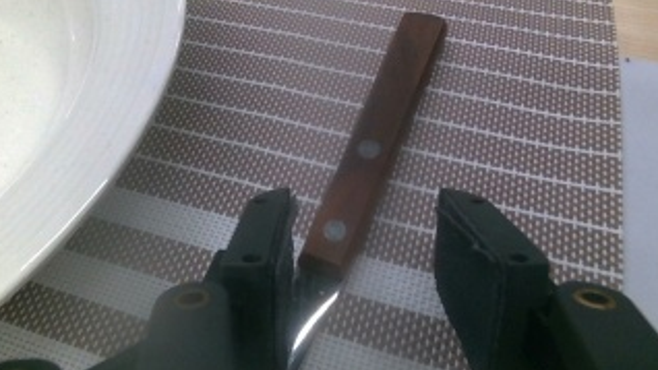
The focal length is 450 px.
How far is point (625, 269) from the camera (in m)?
0.114
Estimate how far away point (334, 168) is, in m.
0.135
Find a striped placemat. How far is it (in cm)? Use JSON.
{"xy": [296, 11], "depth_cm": 17.2}
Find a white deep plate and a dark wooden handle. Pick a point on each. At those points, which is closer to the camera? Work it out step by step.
White deep plate: pixel (34, 32), depth ≈ 15.7 cm
Dark wooden handle: pixel (342, 222), depth ≈ 9.9 cm
Comparison: 9.9 < 15.7
Closer to the camera: dark wooden handle
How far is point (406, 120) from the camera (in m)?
0.136
